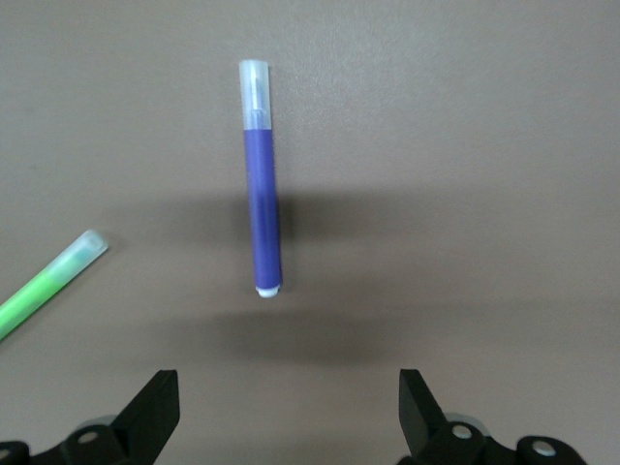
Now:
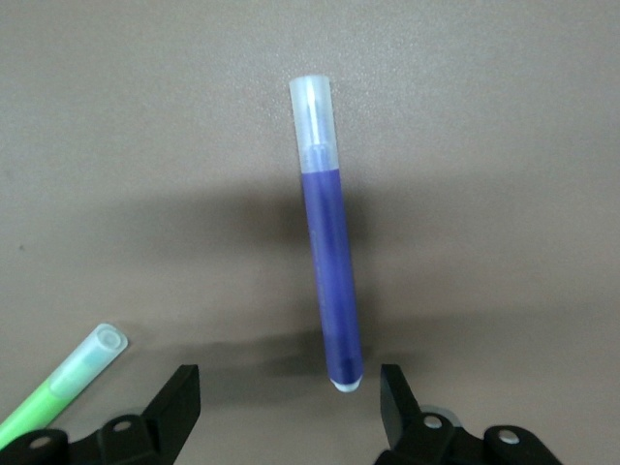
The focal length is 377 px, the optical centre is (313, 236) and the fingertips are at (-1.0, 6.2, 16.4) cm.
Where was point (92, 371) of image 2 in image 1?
[80, 264]
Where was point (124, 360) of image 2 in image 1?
[104, 259]
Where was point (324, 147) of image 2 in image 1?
[259, 112]
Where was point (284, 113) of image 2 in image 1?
[235, 85]
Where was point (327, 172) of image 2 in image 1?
[261, 131]
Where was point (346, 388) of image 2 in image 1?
[265, 292]
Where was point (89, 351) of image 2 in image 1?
[79, 248]
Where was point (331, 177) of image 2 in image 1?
[264, 135]
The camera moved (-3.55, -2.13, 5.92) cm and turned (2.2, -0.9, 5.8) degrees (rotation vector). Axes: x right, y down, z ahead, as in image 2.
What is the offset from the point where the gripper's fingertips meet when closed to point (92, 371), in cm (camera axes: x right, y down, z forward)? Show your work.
In image 1: (80, 264)
Lens distortion: small
Corrected for the turn = (80, 264) rotated by (-2.2, 0.9, -5.8) degrees = (92, 301)
Disparity in y = 301 - 371 = -70 px
Pixels from centre = 301 - 236 = 65 px
Depth = (focal length * move down - pixels from centre * move ahead) / disparity = (377 * (-2.13) - 65 * 5.92) / (-70) = (-803.01 - 384.8) / (-70) = -1187.81 / (-70) = 17.0 cm
Right of the camera ~ -10.1 cm
Down from the camera ~ 6.2 cm
From the fingertips = (right, down, depth) - fingertips = (-10.1, 6.2, 17.0) - (-1.0, 6.2, 16.4) = (-9.1, 0.0, 0.6) cm
Between the fingers? no
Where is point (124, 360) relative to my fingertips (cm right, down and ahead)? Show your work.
In image 1: (104, 259)
Lens distortion: small
Corrected for the turn = (104, 259) rotated by (-2.2, 0.9, -5.8) degrees = (115, 294)
Disparity in y = 294 - 360 = -66 px
Pixels from centre = 294 - 236 = 58 px
Depth = (focal length * move down - pixels from centre * move ahead) / disparity = (377 * (-2.13) - 58 * 5.92) / (-66) = (-803.01 - 343.36) / (-66) = -1146.37 / (-66) = 17.4 cm
Right of the camera = (x - centre x) * depth / focal length = (124 - 313) * 17.4 / 377 = -8.7 cm
Down from the camera = (y - centre y) * depth / focal length = (360 - 236) * 17.4 / 377 = 5.7 cm
From the fingertips = (right, down, depth) - fingertips = (-8.7, 5.7, 17.4) - (-1.0, 6.2, 16.4) = (-7.7, -0.5, 1.0) cm
Between the fingers? no
